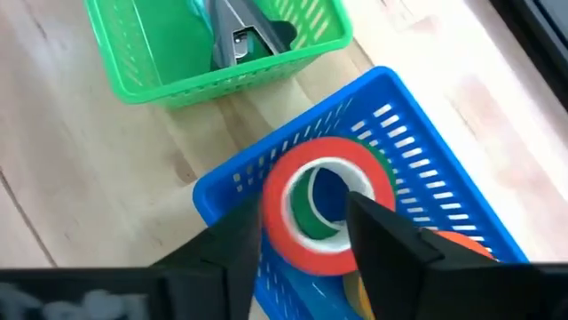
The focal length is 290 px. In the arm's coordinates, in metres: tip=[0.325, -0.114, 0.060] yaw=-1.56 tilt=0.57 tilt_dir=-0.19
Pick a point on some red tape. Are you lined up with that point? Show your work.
Red tape: pixel (302, 249)
Spot straight below the gripper: (304, 210)
Gap right in the picture ≈ -0.003 m
Gap up in the picture ≈ -0.015 m
Picture right, in the arm's axes = (cos(yaw), sin(yaw)) = (cos(-1.56), sin(-1.56)) = (0.011, -1.000)
Picture up, in the arm's axes = (-sin(yaw), cos(yaw)) = (1.000, 0.011)
Move = gap right × picture right + gap up × picture up = -0.003 × (0.011, -1.000) + (-0.015) × (1.000, 0.011) = (-0.015, 0.003) m
New position = tip + move = (0.325, -0.114) + (-0.015, 0.003) = (0.310, -0.111) m
Distance to move = √((-0.015)² + 0.003²) = 0.015 m
Lined up (within 0.02 m)? 0.015 < 0.02, so yes
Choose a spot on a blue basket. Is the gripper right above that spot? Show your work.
Blue basket: pixel (390, 89)
Spot straight below the gripper: (304, 210)
Gap right in the picture ≈ 0.037 m
Gap up in the picture ≈ 0.052 m
Picture right, in the arm's axes = (cos(yaw), sin(yaw)) = (cos(-1.56), sin(-1.56)) = (0.011, -1.000)
Picture up, in the arm's axes = (-sin(yaw), cos(yaw)) = (1.000, 0.011)
Move = gap right × picture right + gap up × picture up = 0.037 × (0.011, -1.000) + 0.052 × (1.000, 0.011) = (0.052, -0.036) m
New position = tip + move = (0.325, -0.114) + (0.052, -0.036) = (0.377, -0.150) m
Distance to move = √(0.052² + (-0.036)²) = 0.063 m
Lined up (within 0.02 m)? 0.063 ≥ 0.02, so no
